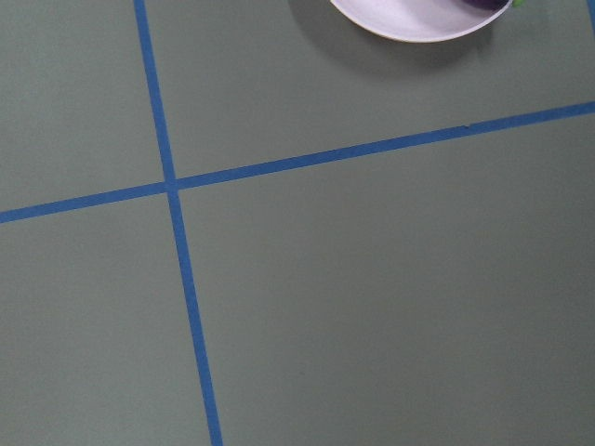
Q: what is distance of pixel (502, 386) to the camera
Answer in millimetres. Leave out the unit.
A: 373
Q: what is distance of pixel (220, 135) to the camera
Answer in millimetres. Leave out the unit.
A: 388
Q: what is distance of pixel (34, 333) to the camera
Answer in millimetres. Leave out the unit.
A: 384
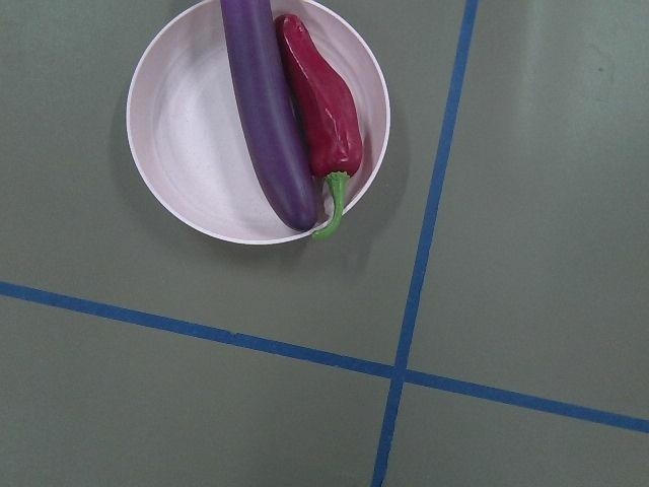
Q: what is distance of pixel (82, 22) to the camera
Answer in millimetres. Leave out the unit.
A: 387
Q: what is distance of pixel (554, 337) to the camera
Answer in millimetres. Leave out the unit.
A: 377
Q: what is distance of pixel (374, 189) to the camera
Answer in millimetres. Leave out the unit.
A: 383
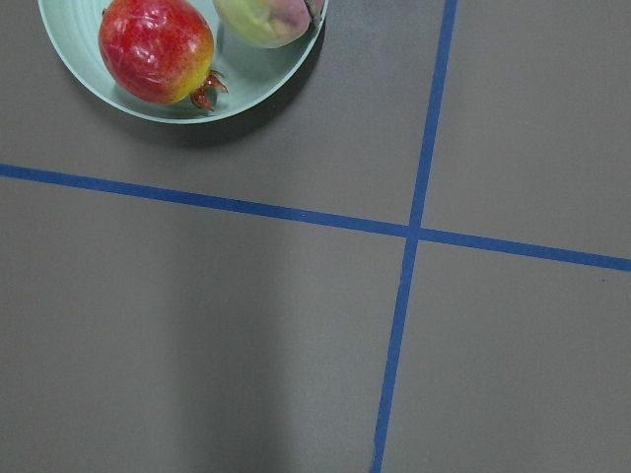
Q: what is distance of pixel (156, 332) to the camera
Answer in millimetres. Leave out the unit.
A: 387
Q: what is distance of pixel (456, 313) to the camera
Answer in millimetres. Leave out the unit.
A: 384
Q: what is distance of pixel (290, 349) to the camera
Answer in millimetres. Leave out the unit.
A: 387
